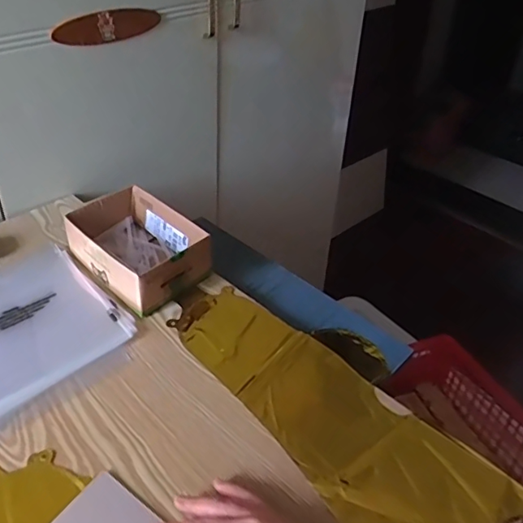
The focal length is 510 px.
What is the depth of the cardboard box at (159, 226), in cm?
70.3
